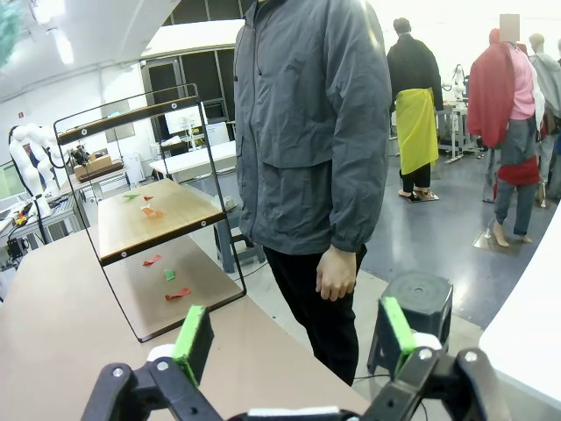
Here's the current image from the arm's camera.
Question: How much farther from the camera is the spot at pixel 311,21 than the spot at pixel 160,363? Use mm. Tell me briefly.
Answer: Roughly 414 mm farther from the camera.

Question: I'd like the distance from the camera to the spot at pixel 453,394. Use mm. Tell me briefly.
Answer: Roughly 84 mm from the viewpoint.

Question: delta depth the spot at pixel 436,93 vs the spot at pixel 145,253? Use mm. Tell me briefly.
Answer: Looks like 1783 mm.

Question: Determine whether the spot at pixel 18,317 or the spot at pixel 420,104 is closer to the camera. Answer in a sentence.
Answer: The spot at pixel 18,317 sits closer.

Question: So how far is the spot at pixel 145,253 from the spot at pixel 436,93? Use mm. Tell me briefly.
Answer: approx 2837 mm

Question: What distance separates the spot at pixel 420,104 from the spot at pixel 311,21? Use mm. Tell me briefly.
Answer: Looks like 2423 mm.

